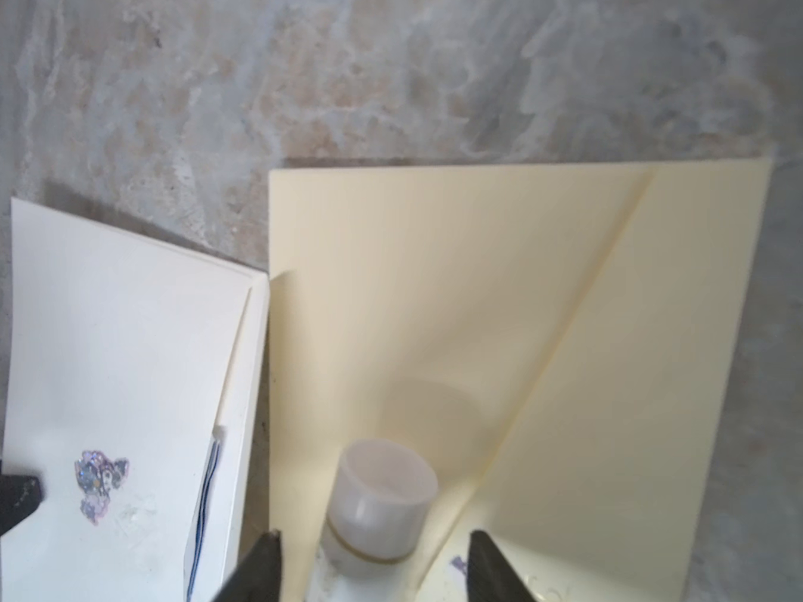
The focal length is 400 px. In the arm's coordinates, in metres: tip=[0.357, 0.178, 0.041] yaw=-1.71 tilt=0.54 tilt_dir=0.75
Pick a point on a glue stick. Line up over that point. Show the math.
Glue stick: at (383, 492)
Spot straight below the gripper: (360, 557)
Offset right in the picture ≈ 0.005 m
Offset up in the picture ≈ 0.016 m
Picture right, in the arm's axes = (cos(yaw), sin(yaw)) = (cos(-1.71), sin(-1.71)) = (-0.139, -0.990)
Picture up, in the arm's axes = (-sin(yaw), cos(yaw)) = (0.990, -0.139)
Move = offset right × picture right + offset up × picture up = 0.005 × (-0.139, -0.990) + 0.016 × (0.990, -0.139) = (0.015, -0.007) m
Target = tip + move = (0.357, 0.178) + (0.015, -0.007) = (0.372, 0.171) m
Distance to move = √(0.015² + (-0.007)²) = 0.017 m
Lined up before the move (within 0.02 m)? 0.017 < 0.02, so yes
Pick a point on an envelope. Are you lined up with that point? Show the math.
Envelope: at (507, 310)
Spot straight below the gripper: (360, 557)
Offset right in the picture ≈ 0.028 m
Offset up in the picture ≈ 0.053 m
Picture right, in the arm's axes = (cos(yaw), sin(yaw)) = (cos(-1.71), sin(-1.71)) = (-0.139, -0.990)
Picture up, in the arm's axes = (-sin(yaw), cos(yaw)) = (0.990, -0.139)
Move = offset right × picture right + offset up × picture up = 0.028 × (-0.139, -0.990) + 0.053 × (0.990, -0.139) = (0.049, -0.035) m
Target = tip + move = (0.357, 0.178) + (0.049, -0.035) = (0.406, 0.143) m
Distance to move = √(0.049² + (-0.035)²) = 0.060 m
Lined up (within 0.02 m)? 0.060 ≥ 0.02, so no
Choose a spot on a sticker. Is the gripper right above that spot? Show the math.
Sticker: at (101, 474)
Spot straight below the gripper: (360, 557)
Offset right in the picture ≈ -0.131 m
Offset up in the picture ≈ -0.017 m (as if seen from straight overhead; perspective puts the point's pixel above the landing spot)
Picture right, in the arm's axes = (cos(yaw), sin(yaw)) = (cos(-1.71), sin(-1.71)) = (-0.139, -0.990)
Picture up, in the arm's axes = (-sin(yaw), cos(yaw)) = (0.990, -0.139)
Move = offset right × picture right + offset up × picture up = -0.131 × (-0.139, -0.990) + (-0.017) × (0.990, -0.139) = (0.001, 0.132) m
Target = tip + move = (0.357, 0.178) + (0.001, 0.132) = (0.358, 0.310) m
Distance to move = √(0.001² + 0.132²) = 0.132 m
Lined up (within 0.02 m)? 0.132 ≥ 0.02, so no
